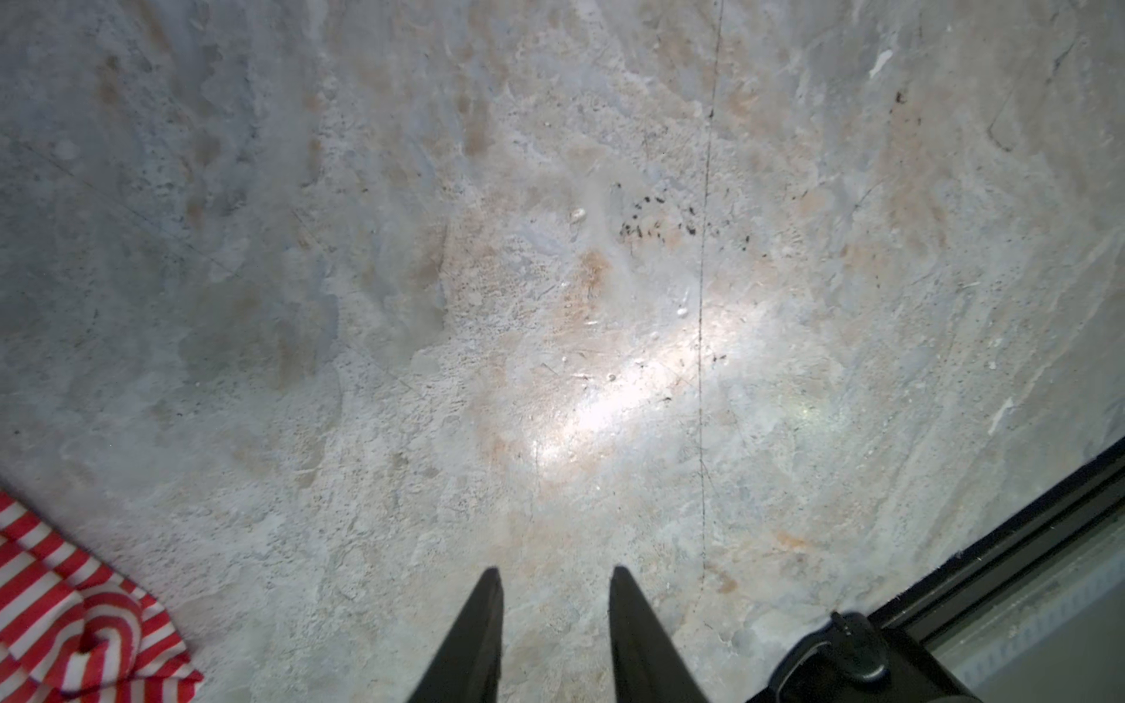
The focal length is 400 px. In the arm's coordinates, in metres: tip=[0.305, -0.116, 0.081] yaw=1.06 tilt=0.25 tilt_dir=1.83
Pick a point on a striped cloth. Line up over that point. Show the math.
Striped cloth: pixel (91, 642)
Where the gripper would land: (518, 433)
Offset right in the picture ≈ -0.144 m
Offset up in the picture ≈ -0.045 m
Picture right, in the arm's axes = (cos(yaw), sin(yaw)) = (cos(1.06), sin(1.06)) = (0.489, 0.872)
Picture up, in the arm's axes = (-sin(yaw), cos(yaw)) = (-0.872, 0.489)
Move = offset right × picture right + offset up × picture up = -0.144 × (0.489, 0.872) + (-0.045) × (-0.872, 0.489) = (-0.031, -0.148) m
Goal = tip + move = (0.305, -0.116) + (-0.031, -0.148) = (0.274, -0.264) m
Length of the move = √((-0.031)² + (-0.148)²) = 0.151 m
Lined up to begin with (within 0.02 m)? 0.151 ≥ 0.02, so no
